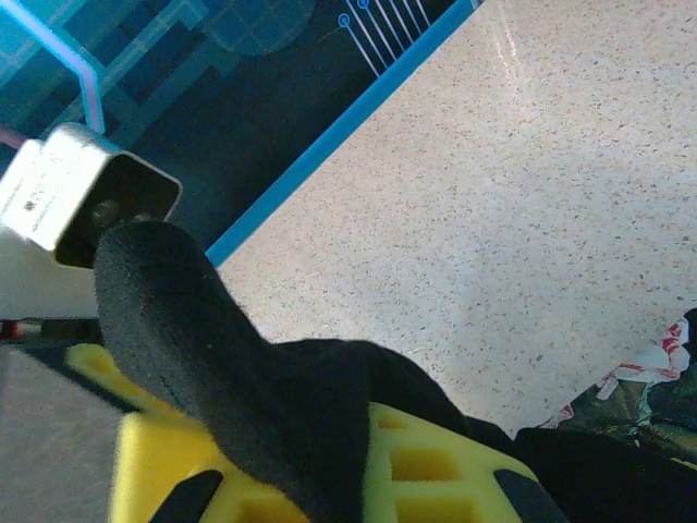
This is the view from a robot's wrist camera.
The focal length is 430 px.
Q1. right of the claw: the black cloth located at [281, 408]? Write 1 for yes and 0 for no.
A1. 0

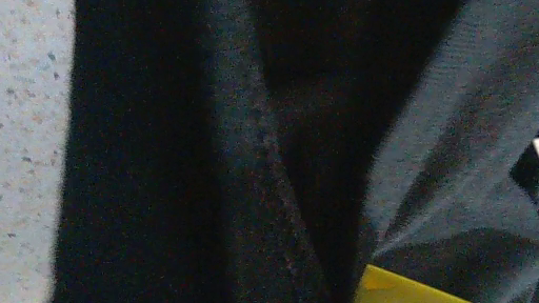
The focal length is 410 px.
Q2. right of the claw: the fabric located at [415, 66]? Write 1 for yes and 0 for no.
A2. 1

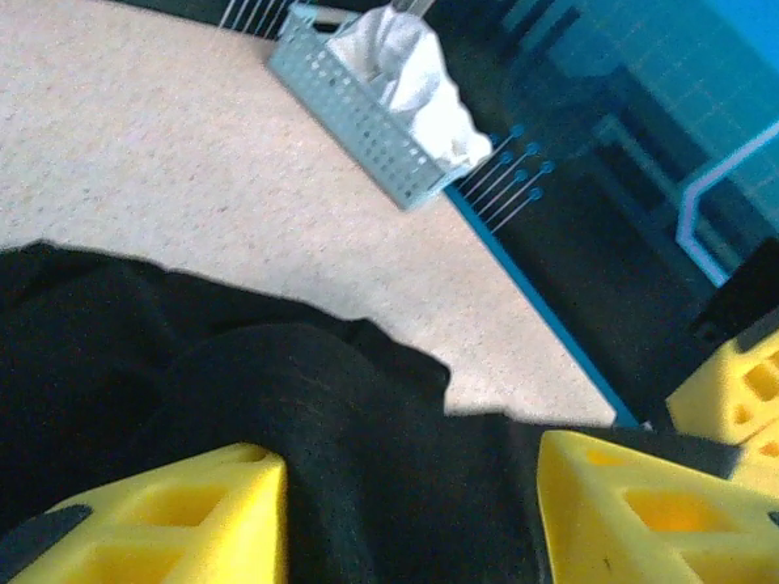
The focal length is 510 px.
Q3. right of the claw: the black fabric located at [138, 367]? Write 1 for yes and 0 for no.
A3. 0

